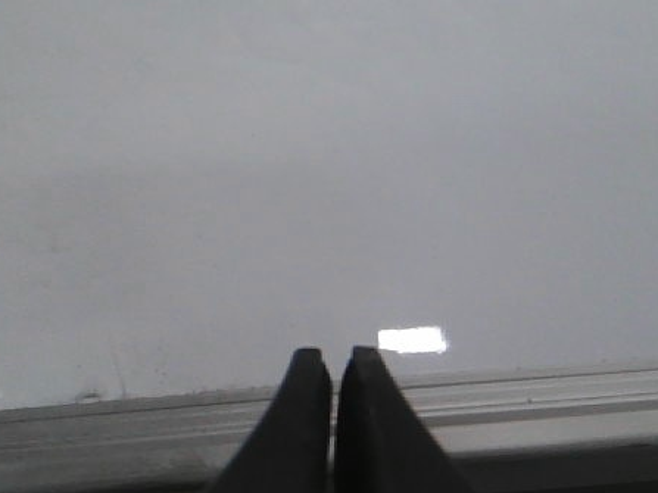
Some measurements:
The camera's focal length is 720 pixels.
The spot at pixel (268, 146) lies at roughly 17.5 centimetres from the camera.
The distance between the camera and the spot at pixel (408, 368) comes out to 17.2 centimetres.
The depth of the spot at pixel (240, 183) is 17.5 centimetres.
